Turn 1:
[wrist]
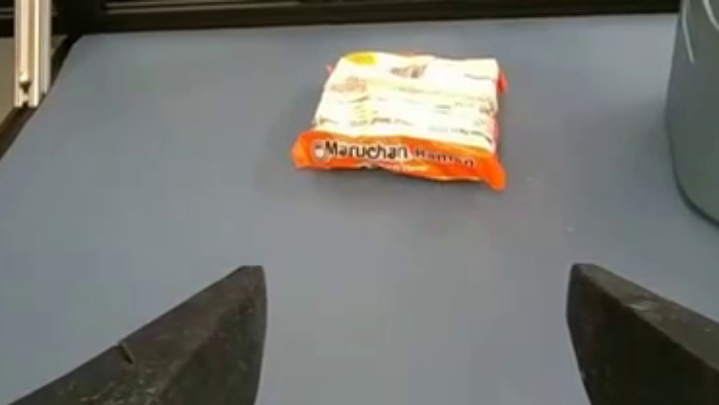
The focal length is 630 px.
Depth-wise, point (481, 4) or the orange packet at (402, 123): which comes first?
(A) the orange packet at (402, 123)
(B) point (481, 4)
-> (A) the orange packet at (402, 123)
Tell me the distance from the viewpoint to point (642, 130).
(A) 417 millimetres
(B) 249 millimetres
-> (A) 417 millimetres
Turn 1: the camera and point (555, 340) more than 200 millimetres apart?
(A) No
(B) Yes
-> (B) Yes
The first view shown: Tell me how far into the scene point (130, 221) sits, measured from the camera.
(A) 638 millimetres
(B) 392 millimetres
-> (B) 392 millimetres
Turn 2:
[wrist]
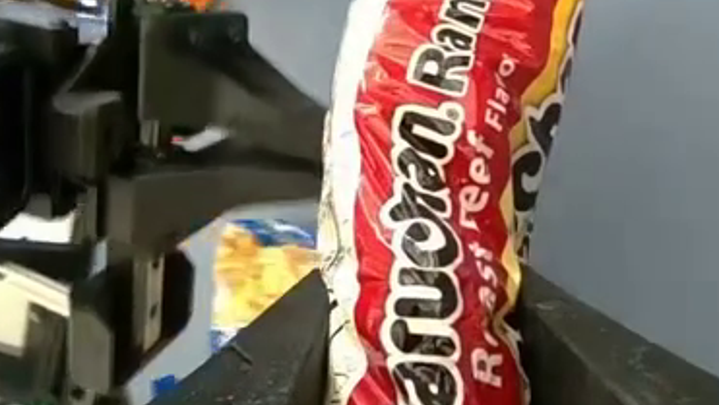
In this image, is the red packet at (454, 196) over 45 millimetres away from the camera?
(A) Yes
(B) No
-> (A) Yes
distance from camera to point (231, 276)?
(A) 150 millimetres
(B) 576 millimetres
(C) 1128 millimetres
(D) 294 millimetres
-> (D) 294 millimetres
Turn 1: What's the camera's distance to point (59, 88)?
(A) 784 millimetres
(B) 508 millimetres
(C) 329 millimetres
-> (B) 508 millimetres
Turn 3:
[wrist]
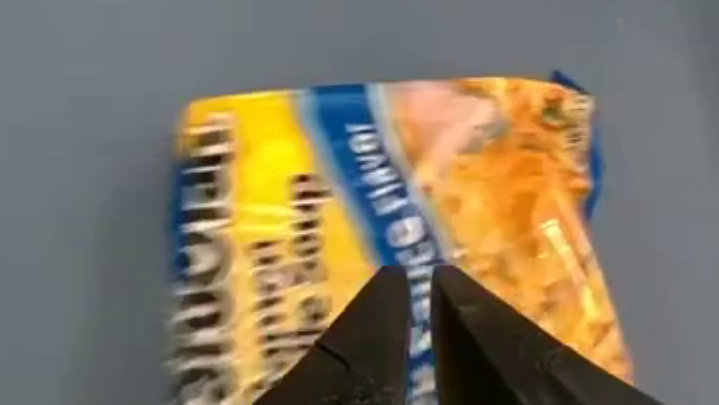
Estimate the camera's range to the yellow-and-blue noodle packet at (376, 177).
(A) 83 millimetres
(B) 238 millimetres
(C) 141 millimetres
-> (C) 141 millimetres
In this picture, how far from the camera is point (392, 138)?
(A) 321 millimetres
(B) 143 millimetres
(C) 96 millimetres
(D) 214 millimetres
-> (B) 143 millimetres
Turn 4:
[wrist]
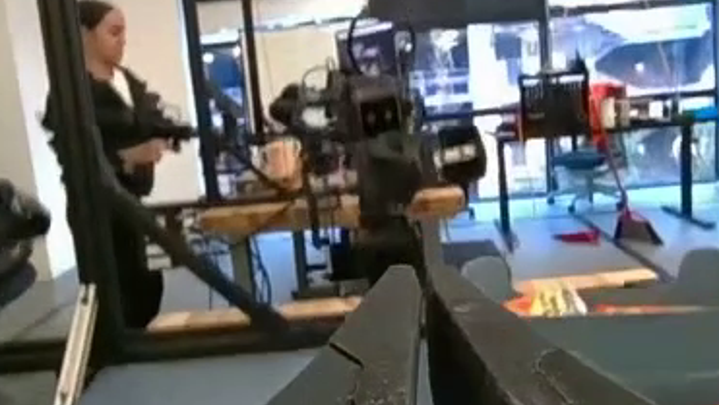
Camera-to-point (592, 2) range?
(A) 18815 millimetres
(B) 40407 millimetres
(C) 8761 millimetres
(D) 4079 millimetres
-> (D) 4079 millimetres
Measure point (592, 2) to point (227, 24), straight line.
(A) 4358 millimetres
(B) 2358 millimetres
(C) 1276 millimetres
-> (B) 2358 millimetres
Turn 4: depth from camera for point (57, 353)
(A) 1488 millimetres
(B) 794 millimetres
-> (B) 794 millimetres
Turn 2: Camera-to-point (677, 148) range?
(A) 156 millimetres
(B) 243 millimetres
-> (A) 156 millimetres
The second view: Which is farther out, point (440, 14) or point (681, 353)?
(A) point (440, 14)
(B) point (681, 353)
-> (B) point (681, 353)
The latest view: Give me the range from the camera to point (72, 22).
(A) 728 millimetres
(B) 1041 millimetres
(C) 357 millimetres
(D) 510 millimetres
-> (A) 728 millimetres
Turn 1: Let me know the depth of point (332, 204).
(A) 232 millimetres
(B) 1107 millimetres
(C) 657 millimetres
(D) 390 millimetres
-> (D) 390 millimetres
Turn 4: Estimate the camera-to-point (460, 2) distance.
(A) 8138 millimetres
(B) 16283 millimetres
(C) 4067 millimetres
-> (C) 4067 millimetres
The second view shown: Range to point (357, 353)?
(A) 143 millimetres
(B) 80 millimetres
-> (B) 80 millimetres
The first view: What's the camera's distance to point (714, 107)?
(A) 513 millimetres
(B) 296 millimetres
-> (B) 296 millimetres
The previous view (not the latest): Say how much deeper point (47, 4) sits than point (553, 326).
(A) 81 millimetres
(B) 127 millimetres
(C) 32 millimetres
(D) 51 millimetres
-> (D) 51 millimetres
